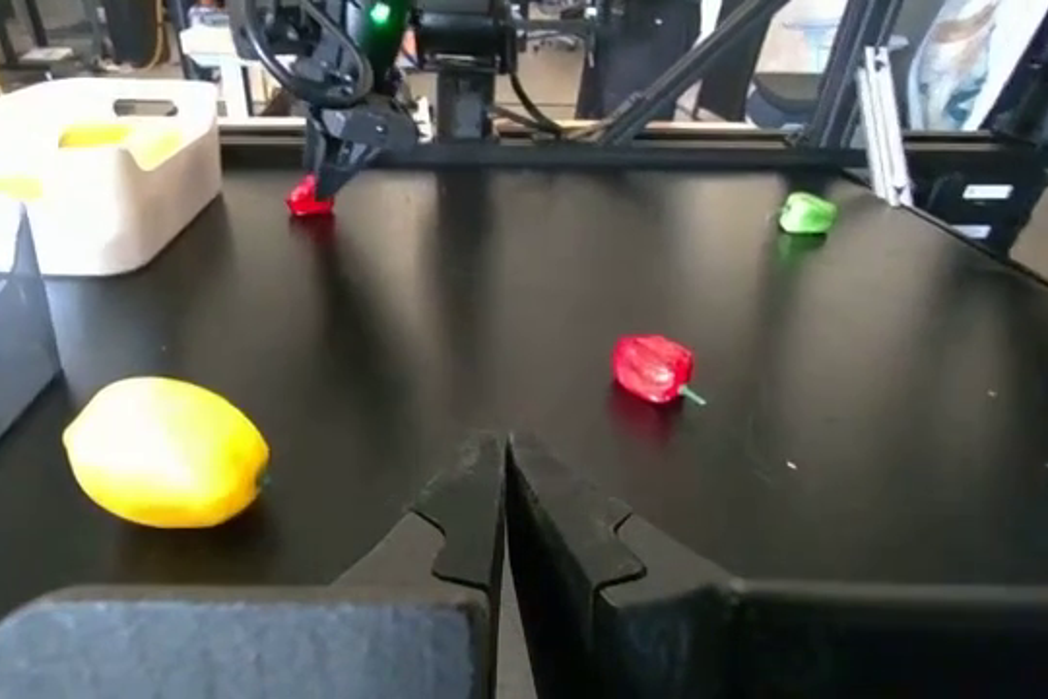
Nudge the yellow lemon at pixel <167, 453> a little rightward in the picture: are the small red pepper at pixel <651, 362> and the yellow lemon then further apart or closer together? Closer together
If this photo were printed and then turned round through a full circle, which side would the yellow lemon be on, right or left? Left
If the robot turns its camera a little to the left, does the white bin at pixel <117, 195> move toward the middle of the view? Yes
